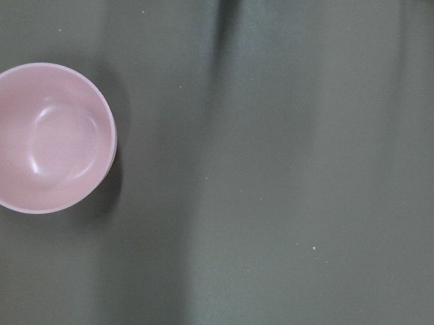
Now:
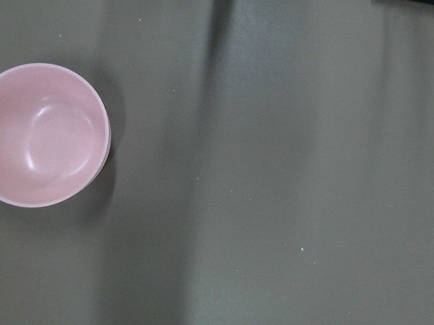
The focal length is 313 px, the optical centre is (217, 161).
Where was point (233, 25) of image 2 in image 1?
[241, 16]
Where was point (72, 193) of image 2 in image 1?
[79, 198]
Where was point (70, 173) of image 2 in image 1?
[75, 176]
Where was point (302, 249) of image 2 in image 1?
[313, 248]
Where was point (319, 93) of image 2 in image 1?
[332, 86]
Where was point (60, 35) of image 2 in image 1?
[60, 30]
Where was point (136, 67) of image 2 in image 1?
[140, 63]
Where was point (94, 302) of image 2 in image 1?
[104, 306]
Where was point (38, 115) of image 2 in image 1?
[40, 116]
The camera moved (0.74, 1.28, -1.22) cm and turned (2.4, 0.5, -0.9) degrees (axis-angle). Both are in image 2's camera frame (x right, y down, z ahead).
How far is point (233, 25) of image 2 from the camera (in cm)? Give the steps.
Same point in image 1: (241, 16)
Lens distortion: small
With the camera's turn undone = (241, 16) rotated by (-2.4, -0.5, 0.9) degrees = (240, 32)
Parallax in x = 240 - 233 = 7 px, too small to triangulate
Estimated depth ≈ 35.2 cm
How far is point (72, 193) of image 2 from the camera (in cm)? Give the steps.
Same point in image 1: (79, 198)
Lens distortion: small
With the camera's turn undone = (79, 198) rotated by (-2.4, -0.5, 0.9) degrees = (74, 209)
Parallax in y = 209 - 193 = 16 px
Pixels from centre = 209 - 161 = 48 px
Depth = (focal length · move down - pixels from centre · move ahead) / parallax = (313 · 1.28 - 48 · (-1.22)) / 16 = (400.64 - (-58.56)) / 16 = 459.2 / 16 = 28.7 cm
